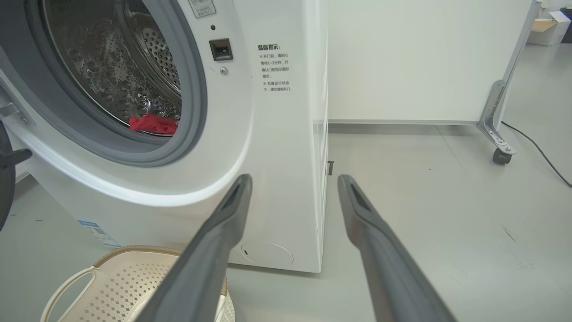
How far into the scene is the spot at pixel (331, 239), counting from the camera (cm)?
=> ~56.1 centimeters
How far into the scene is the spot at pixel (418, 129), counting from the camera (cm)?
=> ~91.9 centimeters
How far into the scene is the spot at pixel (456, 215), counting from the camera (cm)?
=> ~56.7 centimeters
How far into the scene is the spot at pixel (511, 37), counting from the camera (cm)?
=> ~59.2 centimeters
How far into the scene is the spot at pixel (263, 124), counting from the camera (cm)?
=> ~25.9 centimeters
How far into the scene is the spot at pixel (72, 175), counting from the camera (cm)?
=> ~39.3 centimeters
